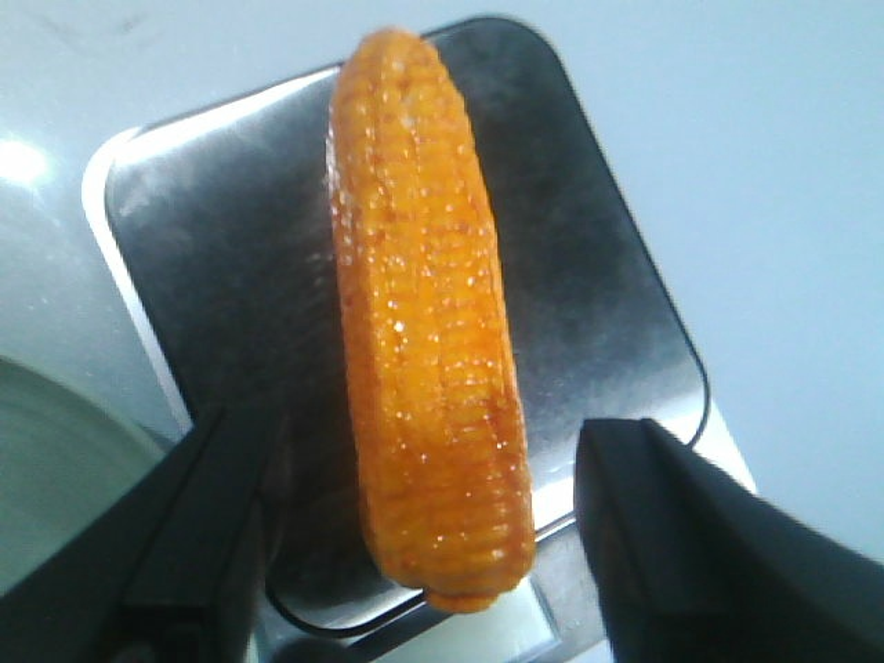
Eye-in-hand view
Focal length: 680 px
[INFO] the corn grip opening: 38 millimeters
[INFO] longest extent of the corn: 133 millimeters
